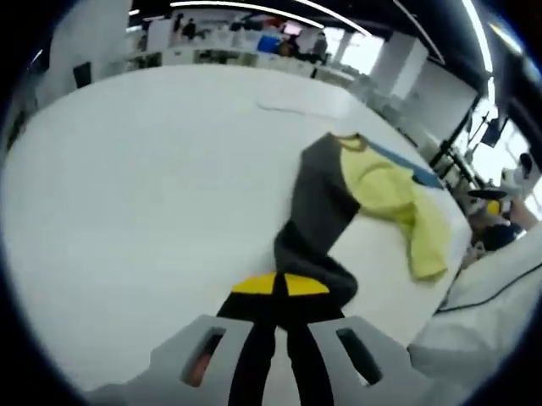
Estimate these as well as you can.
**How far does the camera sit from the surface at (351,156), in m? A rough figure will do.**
0.37 m

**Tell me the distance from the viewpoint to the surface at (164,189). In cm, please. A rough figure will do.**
20 cm

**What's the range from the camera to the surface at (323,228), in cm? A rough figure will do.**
22 cm

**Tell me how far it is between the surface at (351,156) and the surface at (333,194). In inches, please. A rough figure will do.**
6 in

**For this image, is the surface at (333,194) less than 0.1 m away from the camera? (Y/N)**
N

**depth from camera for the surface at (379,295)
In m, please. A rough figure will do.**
0.18 m

